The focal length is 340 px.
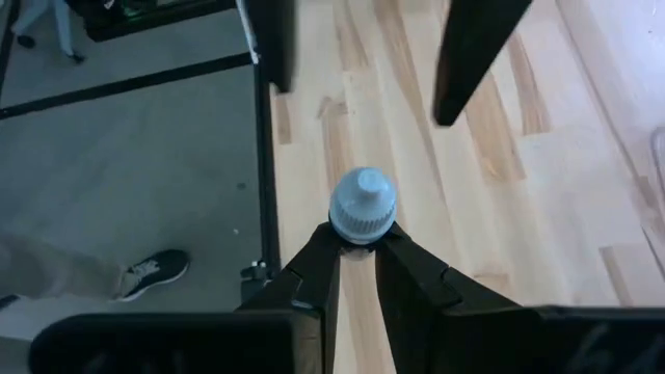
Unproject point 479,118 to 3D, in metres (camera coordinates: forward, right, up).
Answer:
(0.386, 0.169, 0.076)

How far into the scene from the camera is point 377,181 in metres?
0.08

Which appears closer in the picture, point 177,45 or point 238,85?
point 238,85

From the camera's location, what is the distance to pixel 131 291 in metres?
1.21

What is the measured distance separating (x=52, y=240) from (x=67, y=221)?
0.315 ft

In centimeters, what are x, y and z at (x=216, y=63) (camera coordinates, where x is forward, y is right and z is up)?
(161.9, -55.1, 58.1)

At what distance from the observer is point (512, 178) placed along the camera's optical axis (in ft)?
1.18

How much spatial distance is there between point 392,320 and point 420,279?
25 mm

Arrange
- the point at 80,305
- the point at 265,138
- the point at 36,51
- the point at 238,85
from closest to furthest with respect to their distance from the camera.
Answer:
1. the point at 265,138
2. the point at 80,305
3. the point at 238,85
4. the point at 36,51

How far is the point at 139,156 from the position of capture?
1528mm

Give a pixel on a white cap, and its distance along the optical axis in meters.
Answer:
(362, 206), 0.080 meters

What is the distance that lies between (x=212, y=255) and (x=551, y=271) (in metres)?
1.21

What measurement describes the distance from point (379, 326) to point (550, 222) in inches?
7.93

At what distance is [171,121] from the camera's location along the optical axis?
155.8 centimetres

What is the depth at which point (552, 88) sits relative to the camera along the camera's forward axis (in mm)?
383

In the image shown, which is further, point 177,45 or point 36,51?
point 36,51

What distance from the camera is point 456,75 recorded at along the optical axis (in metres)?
0.08

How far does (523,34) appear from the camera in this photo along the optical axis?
16.14 inches
